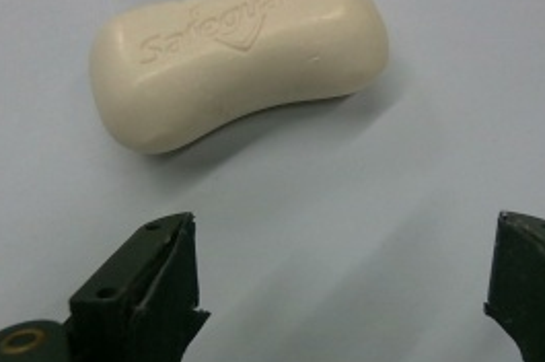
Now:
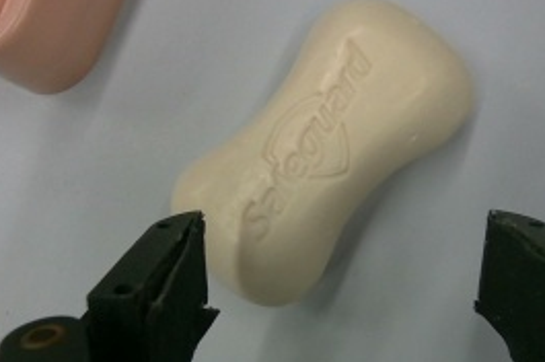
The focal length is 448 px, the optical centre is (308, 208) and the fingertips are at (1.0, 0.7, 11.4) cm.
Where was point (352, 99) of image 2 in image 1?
[282, 4]
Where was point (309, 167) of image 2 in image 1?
[219, 32]
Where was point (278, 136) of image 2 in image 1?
[210, 4]
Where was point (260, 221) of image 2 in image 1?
[154, 50]
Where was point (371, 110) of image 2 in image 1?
[292, 16]
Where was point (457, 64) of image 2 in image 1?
[376, 21]
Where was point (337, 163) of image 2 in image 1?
[243, 39]
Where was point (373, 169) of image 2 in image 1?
[270, 64]
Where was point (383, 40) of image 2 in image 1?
out of view
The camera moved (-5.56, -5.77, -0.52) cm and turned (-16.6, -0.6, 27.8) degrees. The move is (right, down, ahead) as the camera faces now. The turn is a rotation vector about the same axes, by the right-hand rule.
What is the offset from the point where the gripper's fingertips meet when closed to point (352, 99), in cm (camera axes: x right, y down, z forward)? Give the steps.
In image 1: (282, 4)
Lens distortion: small
With the camera's turn undone = (282, 4) rotated by (16.6, 0.6, -27.8) degrees = (137, -131)
Parallax in y = -131 - 99 = -230 px
Pixels from centre = -131 - 208 = -339 px
Depth = (focal length * move down - pixels from centre * move ahead) / parallax = (448 * (-5.77) - (-339) * (-0.52)) / (-230) = (-2584.96 - 176.28) / (-230) = -2761.24 / (-230) = 12.0 cm
Right of the camera = (x - centre x) * depth / focal length = (352 - 308) * 12.0 / 448 = 1.2 cm
Down from the camera = (y - centre y) * depth / focal length = (99 - 208) * 12.0 / 448 = -2.9 cm
Offset = (right, down, depth) - fingertips = (1.2, -2.9, 12.0) - (1.0, 0.7, 11.4) = (0.2, -3.6, 0.6) cm
Between the fingers? no
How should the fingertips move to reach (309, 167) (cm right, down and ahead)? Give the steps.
In image 1: (219, 32)
Lens distortion: small
With the camera's turn undone = (219, 32) rotated by (16.6, 0.6, -27.8) degrees = (93, -59)
Parallax in y = -59 - 167 = -226 px
Pixels from centre = -59 - 208 = -267 px
Depth = (focal length * move down - pixels from centre * move ahead) / parallax = (448 * (-5.77) - (-267) * (-0.52)) / (-226) = (-2584.96 - 138.84) / (-226) = -2723.8 / (-226) = 12.1 cm
Right of the camera = (x - centre x) * depth / focal length = (309 - 308) * 12.1 / 448 = 0.0 cm
Down from the camera = (y - centre y) * depth / focal length = (167 - 208) * 12.1 / 448 = -1.1 cm
Offset = (right, down, depth) - fingertips = (0.0, -1.1, 12.1) - (1.0, 0.7, 11.4) = (-1.0, -1.8, 0.7) cm
Between the fingers? maybe
